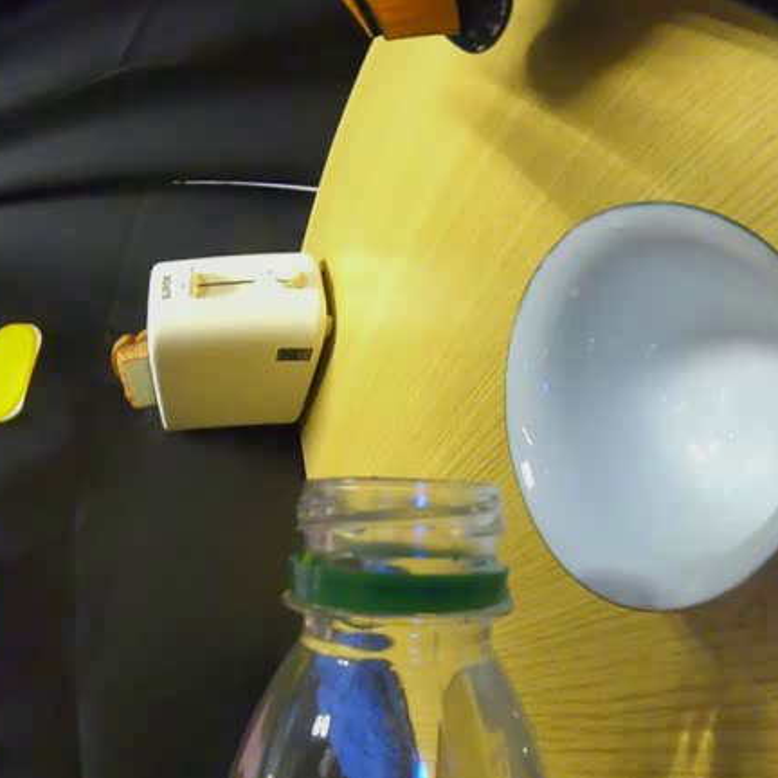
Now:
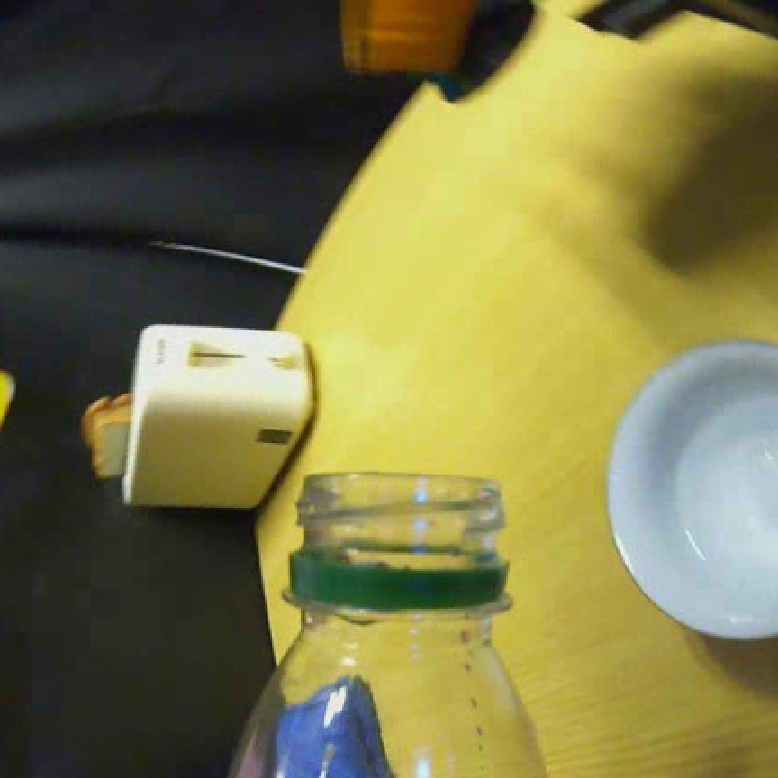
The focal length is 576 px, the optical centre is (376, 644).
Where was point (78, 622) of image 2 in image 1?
[116, 552]
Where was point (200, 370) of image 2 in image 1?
[209, 300]
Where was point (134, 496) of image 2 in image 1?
[170, 422]
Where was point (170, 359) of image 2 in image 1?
[176, 294]
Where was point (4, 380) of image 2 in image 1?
[30, 331]
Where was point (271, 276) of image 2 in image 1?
[301, 193]
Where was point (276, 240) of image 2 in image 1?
[301, 159]
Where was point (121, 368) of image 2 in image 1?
[139, 304]
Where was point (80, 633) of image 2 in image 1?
[118, 563]
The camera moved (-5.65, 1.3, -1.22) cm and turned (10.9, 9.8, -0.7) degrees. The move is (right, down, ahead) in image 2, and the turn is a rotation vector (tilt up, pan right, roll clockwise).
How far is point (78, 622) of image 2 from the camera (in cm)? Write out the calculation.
Same point in image 1: (116, 552)
Lens distortion: too large to triangulate
Estimated depth: about 46.8 cm
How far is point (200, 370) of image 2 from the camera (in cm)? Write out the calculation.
Same point in image 1: (209, 300)
Lens distortion: too large to triangulate
Estimated depth: about 44.7 cm
